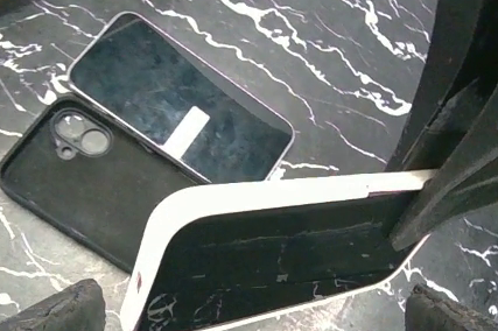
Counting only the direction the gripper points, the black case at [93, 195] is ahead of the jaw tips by 13.5 cm.
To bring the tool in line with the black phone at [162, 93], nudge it left.
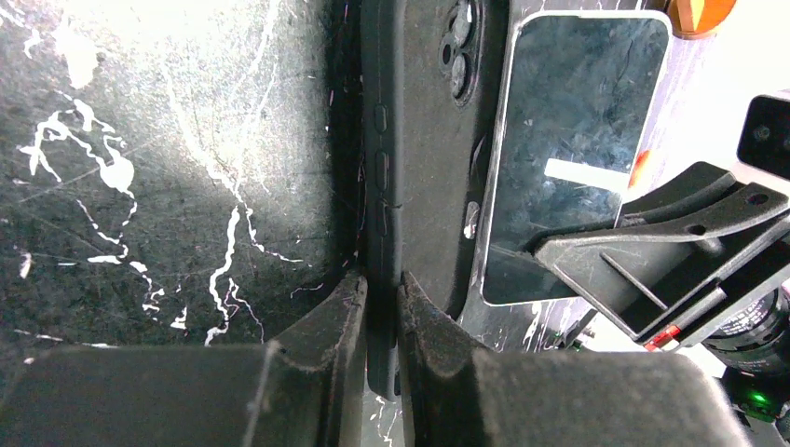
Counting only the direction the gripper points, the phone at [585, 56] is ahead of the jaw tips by 7.9 cm.
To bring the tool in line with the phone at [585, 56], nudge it right.
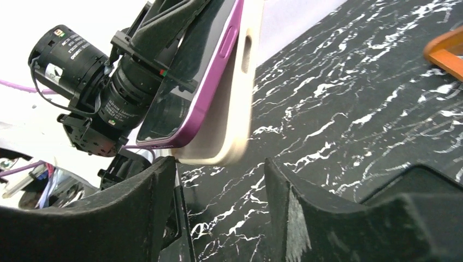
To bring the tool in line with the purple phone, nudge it left.
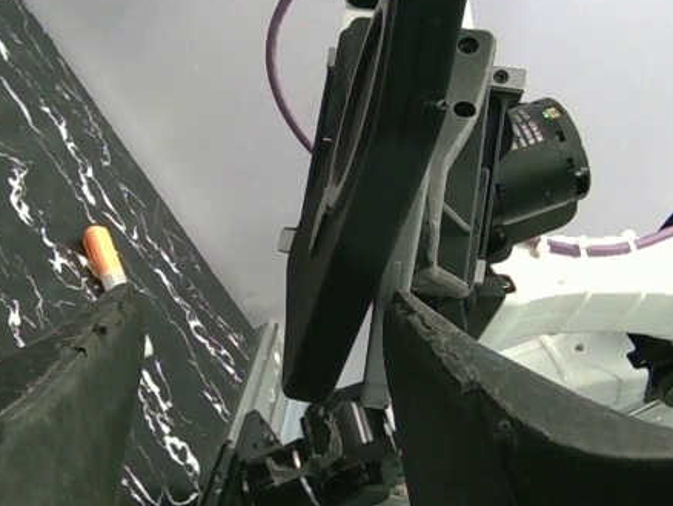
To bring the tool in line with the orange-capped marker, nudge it left.
